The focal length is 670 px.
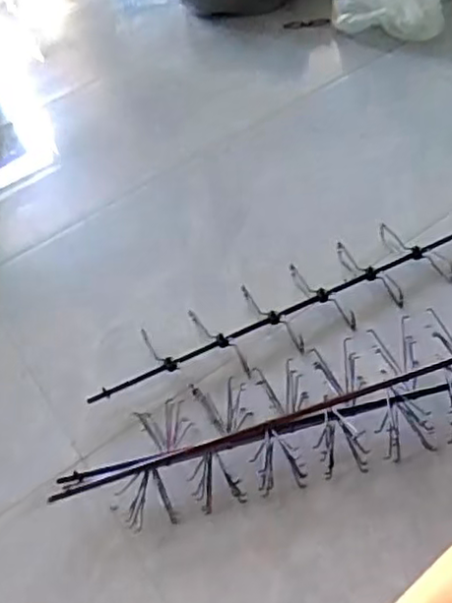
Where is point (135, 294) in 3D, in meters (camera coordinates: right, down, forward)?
(-0.151, -0.011, 1.166)

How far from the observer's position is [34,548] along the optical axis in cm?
86.7

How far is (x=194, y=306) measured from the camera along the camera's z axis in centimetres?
111.2

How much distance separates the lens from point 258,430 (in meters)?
0.889

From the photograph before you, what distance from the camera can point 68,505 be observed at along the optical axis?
2.922 ft

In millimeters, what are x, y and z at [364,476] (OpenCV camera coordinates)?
(184, 233, 871)

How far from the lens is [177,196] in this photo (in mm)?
1215

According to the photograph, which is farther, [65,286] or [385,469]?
[65,286]

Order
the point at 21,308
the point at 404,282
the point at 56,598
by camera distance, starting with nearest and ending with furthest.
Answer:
the point at 56,598
the point at 404,282
the point at 21,308

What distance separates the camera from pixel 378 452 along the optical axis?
870 mm

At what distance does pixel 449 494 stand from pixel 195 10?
146.1 centimetres

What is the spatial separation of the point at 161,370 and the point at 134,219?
1.076 feet

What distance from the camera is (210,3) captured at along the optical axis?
1.788m

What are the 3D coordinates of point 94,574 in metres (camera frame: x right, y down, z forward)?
(-0.161, 0.339, 0.849)

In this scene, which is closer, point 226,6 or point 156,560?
point 156,560

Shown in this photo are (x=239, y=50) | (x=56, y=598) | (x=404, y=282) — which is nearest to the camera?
(x=56, y=598)

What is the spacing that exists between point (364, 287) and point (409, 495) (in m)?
0.344

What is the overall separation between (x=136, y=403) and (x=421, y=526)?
452mm

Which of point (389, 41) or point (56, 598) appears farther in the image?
point (389, 41)

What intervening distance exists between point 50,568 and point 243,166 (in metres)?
0.729

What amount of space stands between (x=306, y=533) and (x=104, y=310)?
51.6cm

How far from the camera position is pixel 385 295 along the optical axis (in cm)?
103.8

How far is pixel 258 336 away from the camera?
3.435 ft
